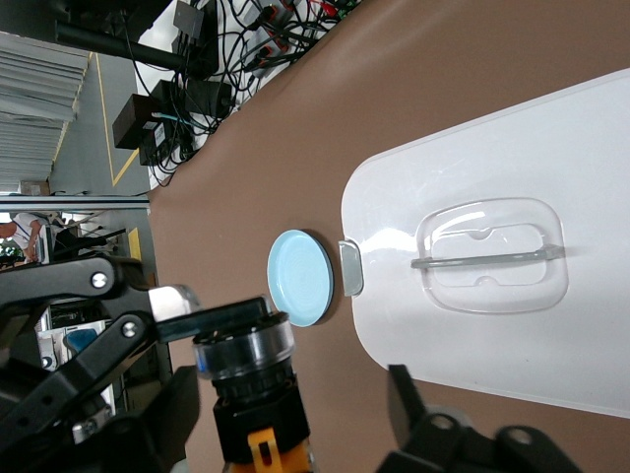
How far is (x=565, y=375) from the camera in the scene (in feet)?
0.94

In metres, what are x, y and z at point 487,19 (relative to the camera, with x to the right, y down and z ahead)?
(0.207, -0.265, 0.458)

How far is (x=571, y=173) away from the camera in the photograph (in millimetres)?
275

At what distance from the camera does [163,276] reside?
1.26 metres

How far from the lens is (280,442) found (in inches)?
4.60

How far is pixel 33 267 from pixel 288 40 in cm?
69.4

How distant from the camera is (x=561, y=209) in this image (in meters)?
0.28

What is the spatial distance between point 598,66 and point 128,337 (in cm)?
47.9

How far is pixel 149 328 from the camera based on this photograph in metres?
0.13

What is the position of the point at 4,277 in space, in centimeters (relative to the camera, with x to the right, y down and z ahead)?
(-10.0, 1.3, 12.1)

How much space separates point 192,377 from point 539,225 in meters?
0.27

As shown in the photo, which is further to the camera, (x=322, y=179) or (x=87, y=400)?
(x=322, y=179)

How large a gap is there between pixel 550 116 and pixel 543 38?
7.93 inches

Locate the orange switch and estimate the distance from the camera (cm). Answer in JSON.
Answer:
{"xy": [260, 448], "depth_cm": 11.6}

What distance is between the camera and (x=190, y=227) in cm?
109.1

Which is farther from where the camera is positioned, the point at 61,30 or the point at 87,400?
the point at 61,30

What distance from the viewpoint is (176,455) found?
130 mm

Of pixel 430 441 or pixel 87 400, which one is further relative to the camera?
pixel 87 400
